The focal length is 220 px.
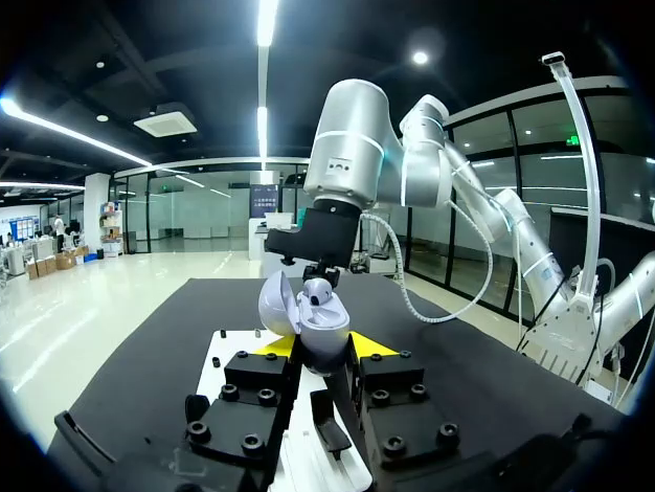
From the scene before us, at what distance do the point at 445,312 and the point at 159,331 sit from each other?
60.3 cm

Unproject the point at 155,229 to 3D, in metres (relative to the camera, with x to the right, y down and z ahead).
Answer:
(-4.129, -0.420, 4.098)

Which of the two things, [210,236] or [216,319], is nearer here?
[216,319]

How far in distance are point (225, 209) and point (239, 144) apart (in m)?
1.462

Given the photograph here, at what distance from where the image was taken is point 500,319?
145.8cm

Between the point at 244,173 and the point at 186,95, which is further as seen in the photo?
the point at 244,173

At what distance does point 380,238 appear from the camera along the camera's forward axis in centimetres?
320.1

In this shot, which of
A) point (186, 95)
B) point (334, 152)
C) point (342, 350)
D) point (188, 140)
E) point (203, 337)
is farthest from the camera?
point (188, 140)

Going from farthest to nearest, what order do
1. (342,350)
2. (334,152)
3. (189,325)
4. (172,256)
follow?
(172,256)
(189,325)
(334,152)
(342,350)

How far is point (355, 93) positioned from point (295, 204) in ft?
14.708

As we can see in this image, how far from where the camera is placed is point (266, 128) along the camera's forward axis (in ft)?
10.285

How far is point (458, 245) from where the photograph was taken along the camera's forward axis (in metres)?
2.404

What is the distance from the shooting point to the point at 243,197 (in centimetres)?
458.0

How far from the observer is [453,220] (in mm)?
2471

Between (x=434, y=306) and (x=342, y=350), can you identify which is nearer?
(x=342, y=350)

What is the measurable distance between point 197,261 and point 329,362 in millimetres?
4242

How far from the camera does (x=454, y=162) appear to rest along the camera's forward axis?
0.569 m

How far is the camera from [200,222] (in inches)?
172.19

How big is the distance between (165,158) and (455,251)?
589.8 centimetres

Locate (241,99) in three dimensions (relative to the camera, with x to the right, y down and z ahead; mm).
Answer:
(-1227, -2076, 2452)

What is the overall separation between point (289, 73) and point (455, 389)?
116.88 inches

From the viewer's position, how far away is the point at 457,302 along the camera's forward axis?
6.717ft

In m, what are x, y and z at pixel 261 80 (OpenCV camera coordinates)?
(-0.744, -1.850, 1.860)
